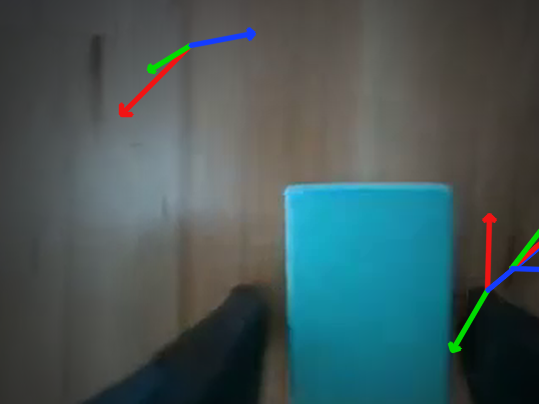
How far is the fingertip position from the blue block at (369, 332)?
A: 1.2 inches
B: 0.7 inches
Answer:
B
